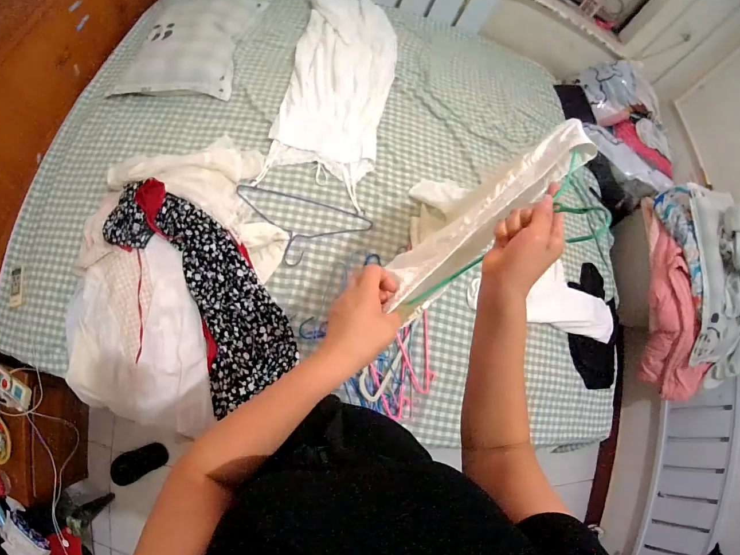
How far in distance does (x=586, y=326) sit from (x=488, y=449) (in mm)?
905

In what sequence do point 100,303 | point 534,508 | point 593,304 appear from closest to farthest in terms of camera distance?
point 534,508
point 100,303
point 593,304

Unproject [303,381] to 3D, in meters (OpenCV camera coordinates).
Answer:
(-0.068, 0.108, 0.351)

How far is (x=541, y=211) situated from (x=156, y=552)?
47.9 cm

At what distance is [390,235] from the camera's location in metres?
0.981

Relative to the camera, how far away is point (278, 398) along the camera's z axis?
341 millimetres

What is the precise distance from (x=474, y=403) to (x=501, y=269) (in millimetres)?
156

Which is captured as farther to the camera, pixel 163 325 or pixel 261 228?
pixel 261 228

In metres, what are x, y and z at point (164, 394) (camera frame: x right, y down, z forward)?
(-0.484, 0.273, 0.704)

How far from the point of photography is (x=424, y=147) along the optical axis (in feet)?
3.674

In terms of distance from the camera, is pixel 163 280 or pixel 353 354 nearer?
pixel 353 354

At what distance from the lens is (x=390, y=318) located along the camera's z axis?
1.268 ft

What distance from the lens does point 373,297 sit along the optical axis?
1.253 ft

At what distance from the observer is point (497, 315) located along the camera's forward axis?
35.1cm

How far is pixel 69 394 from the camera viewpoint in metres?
1.007

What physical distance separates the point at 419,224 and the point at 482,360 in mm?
671

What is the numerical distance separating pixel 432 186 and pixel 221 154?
0.608 metres

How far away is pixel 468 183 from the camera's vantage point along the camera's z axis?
107.9 cm

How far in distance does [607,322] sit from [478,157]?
2.431 feet

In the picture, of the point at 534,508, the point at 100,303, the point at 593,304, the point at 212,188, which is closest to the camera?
the point at 534,508

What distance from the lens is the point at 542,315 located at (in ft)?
3.341

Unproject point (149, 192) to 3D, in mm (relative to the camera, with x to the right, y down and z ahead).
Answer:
(-527, -215, 717)
